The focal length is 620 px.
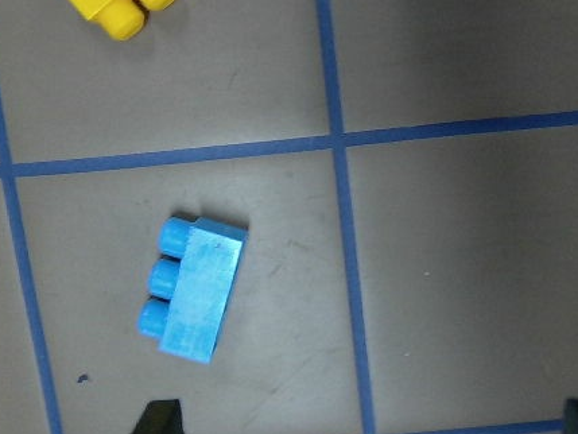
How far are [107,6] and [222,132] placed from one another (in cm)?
11.3

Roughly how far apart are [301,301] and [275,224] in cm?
6.2

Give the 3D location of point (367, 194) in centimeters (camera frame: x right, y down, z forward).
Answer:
(5.7, -1.6, 45.4)

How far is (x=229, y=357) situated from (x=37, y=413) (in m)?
0.156

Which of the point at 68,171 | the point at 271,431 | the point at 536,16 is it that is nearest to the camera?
the point at 536,16

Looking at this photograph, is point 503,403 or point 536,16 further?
point 503,403

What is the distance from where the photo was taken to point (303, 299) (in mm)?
473

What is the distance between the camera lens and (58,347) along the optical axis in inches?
19.34

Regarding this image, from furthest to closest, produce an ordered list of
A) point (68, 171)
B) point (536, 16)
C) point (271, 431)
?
1. point (271, 431)
2. point (68, 171)
3. point (536, 16)

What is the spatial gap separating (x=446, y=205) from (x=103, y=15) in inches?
10.66

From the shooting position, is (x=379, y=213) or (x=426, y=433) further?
(x=426, y=433)

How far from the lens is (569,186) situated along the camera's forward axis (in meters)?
0.445

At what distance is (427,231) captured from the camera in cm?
45.8

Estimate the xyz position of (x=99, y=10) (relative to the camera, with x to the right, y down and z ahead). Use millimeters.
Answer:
(-123, -134, 408)

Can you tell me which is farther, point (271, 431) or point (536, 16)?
point (271, 431)

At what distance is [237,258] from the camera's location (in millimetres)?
436

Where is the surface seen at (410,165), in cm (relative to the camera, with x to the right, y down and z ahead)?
(8.8, -3.8, 44.8)

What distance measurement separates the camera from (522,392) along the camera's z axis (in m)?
0.479

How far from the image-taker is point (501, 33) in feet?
1.396

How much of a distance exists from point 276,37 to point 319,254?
16.0 cm

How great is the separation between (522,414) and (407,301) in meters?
0.129

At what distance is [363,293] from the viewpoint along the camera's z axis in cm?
47.0

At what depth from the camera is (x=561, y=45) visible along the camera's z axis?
42.5 centimetres
